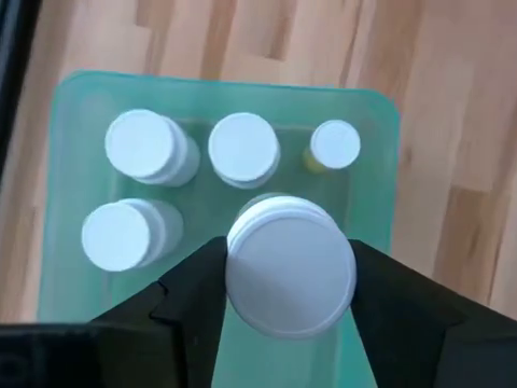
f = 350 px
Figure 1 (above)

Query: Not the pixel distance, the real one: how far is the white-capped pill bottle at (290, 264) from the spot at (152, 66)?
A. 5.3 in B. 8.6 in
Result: B.
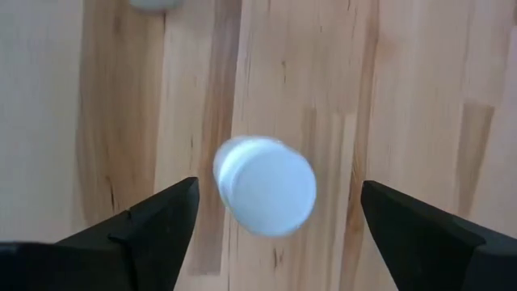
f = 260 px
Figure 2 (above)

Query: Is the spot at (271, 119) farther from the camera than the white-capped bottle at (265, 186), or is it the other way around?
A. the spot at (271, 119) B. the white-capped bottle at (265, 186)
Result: A.
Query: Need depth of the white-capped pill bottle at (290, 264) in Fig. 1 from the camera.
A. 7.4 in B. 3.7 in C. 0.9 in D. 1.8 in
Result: B.
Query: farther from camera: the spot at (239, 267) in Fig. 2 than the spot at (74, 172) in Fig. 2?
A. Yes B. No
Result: A.
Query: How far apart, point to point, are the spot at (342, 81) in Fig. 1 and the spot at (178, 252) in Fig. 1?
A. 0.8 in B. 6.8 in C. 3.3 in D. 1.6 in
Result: B.
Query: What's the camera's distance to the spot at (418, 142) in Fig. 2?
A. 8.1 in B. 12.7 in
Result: A.
